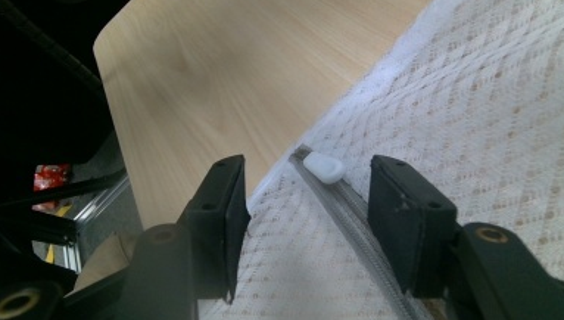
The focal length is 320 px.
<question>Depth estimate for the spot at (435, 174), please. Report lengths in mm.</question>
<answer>116 mm</answer>
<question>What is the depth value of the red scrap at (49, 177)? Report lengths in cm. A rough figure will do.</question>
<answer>141 cm</answer>
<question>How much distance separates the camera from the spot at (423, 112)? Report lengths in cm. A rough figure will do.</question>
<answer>13 cm</answer>
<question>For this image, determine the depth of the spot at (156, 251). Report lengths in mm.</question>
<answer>64 mm</answer>
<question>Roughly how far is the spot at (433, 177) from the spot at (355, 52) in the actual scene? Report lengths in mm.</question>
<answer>77 mm</answer>
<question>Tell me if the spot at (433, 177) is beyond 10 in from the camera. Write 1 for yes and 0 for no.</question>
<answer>0</answer>
